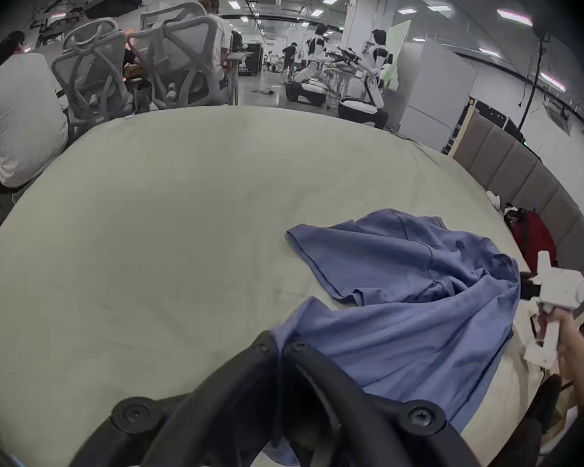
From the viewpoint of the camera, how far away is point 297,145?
48.9 cm

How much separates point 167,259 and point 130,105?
155.1 centimetres

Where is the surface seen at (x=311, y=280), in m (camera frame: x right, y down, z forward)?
(0.023, 0.055, 0.229)

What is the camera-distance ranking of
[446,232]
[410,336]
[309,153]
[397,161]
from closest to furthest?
[410,336] → [446,232] → [309,153] → [397,161]

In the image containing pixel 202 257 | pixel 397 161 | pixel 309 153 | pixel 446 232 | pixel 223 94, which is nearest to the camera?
pixel 202 257

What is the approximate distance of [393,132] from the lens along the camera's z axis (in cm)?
272.1

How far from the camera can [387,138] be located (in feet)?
2.47

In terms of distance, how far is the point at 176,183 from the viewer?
0.32 metres

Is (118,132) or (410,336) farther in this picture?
(118,132)

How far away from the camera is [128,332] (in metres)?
0.14

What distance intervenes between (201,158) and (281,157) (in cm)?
17.5

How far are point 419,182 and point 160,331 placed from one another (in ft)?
2.17

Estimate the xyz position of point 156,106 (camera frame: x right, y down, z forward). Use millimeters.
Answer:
(-820, -820, 906)

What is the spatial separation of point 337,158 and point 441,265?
34.6 cm

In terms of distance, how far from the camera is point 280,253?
24.9 cm

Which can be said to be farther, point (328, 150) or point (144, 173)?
point (328, 150)

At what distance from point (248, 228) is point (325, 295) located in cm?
13.3

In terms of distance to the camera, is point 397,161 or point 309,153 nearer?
point 309,153

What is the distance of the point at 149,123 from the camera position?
21.45 inches

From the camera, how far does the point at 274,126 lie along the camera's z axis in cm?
57.6

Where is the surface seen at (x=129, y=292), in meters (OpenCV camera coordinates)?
(-0.184, 0.064, 0.172)

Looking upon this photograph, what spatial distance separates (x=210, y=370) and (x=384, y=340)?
0.16m

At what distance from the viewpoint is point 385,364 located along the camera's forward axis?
14.6 cm
